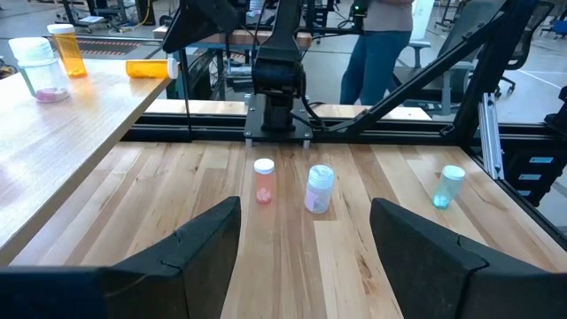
In an unaltered print of this photo, which half, right or left, should you tell a friend to check for the orange medicine bottle at column 162, row 69? -> Left.
Which image direction, left or right, takes a centred tool away from the orange medicine bottle at column 162, row 69? -> Right.
If the gripper moved a little to the left in this view, would it get closer to the white cap at column 454, row 172? -> No.
Suppose the pink medicine bottle at column 264, row 165 is rotated so it points at the white cap at column 454, row 172. Does it then point left or right in the camera's view? -> Right.
Printing this photo line by line beginning at the top, would the white cap at column 454, row 172 start printing later than the orange medicine bottle at column 162, row 69? -> Yes.
